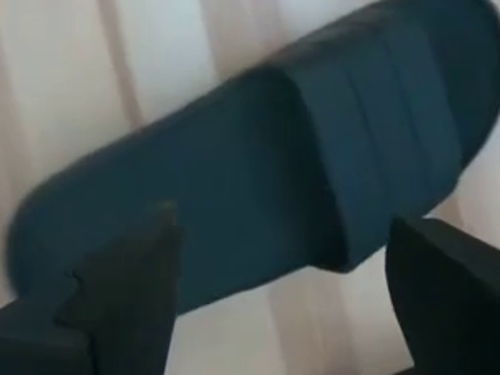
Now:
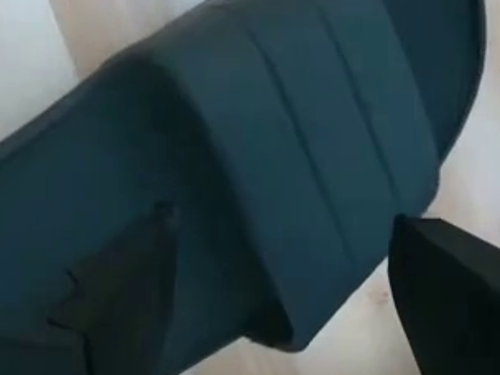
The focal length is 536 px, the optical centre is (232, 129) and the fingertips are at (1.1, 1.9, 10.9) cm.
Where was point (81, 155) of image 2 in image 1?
[216, 129]
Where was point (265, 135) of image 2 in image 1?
[343, 122]
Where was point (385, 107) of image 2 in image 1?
[424, 115]
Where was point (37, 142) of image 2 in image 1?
[189, 117]
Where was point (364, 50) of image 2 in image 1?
[413, 76]
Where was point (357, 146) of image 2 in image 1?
[402, 137]
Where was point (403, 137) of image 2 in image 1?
[436, 142]
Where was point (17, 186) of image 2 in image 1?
[173, 144]
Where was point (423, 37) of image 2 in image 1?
[462, 72]
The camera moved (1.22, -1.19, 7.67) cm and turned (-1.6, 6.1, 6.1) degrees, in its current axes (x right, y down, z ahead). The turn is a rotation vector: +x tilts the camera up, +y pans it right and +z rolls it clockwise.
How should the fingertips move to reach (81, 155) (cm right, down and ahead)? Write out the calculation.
In image 1: (216, 129)
Lens distortion: small
Without the rotation = (216, 129) rotated by (1.6, -6.1, -6.1) degrees = (158, 119)
Shift in x = 158 - 81 = 77 px
Pixels from centre = 158 - 232 = -74 px
Depth = (focal length * move right - pixels from centre * move ahead) / shift = (536 * 1.22 - (-74) * 7.67) / 77 = (653.92 - (-567.58)) / 77 = 1221.5 / 77 = 15.9 cm
Right of the camera = (x - centre x) * depth / focal length = (81 - 232) * 15.9 / 536 = -4.5 cm
Down from the camera = (y - centre y) * depth / focal length = (155 - 129) * 15.9 / 536 = 0.8 cm
From the fingertips = (right, down, depth) - fingertips = (-4.5, 0.8, 15.9) - (1.1, 1.9, 10.9) = (-5.6, -1.1, 5.0) cm
Would closing now pinch that exact spot? no
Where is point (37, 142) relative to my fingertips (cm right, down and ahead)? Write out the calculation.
In image 1: (189, 117)
Lens distortion: small
Without the rotation = (189, 117) rotated by (1.6, -6.1, -6.1) degrees = (129, 110)
Shift in x = 129 - 37 = 92 px
Pixels from centre = 129 - 232 = -103 px
Depth = (focal length * move right - pixels from centre * move ahead) / shift = (536 * 1.22 - (-103) * 7.67) / 92 = (653.92 - (-790.01)) / 92 = 1443.93 / 92 = 15.7 cm
Right of the camera = (x - centre x) * depth / focal length = (37 - 232) * 15.7 / 536 = -5.7 cm
Down from the camera = (y - centre y) * depth / focal length = (142 - 129) * 15.7 / 536 = 0.4 cm
From the fingertips = (right, down, depth) - fingertips = (-5.7, 0.4, 15.7) - (1.1, 1.9, 10.9) = (-6.8, -1.5, 4.8) cm
Would closing now pinch that exact spot? no
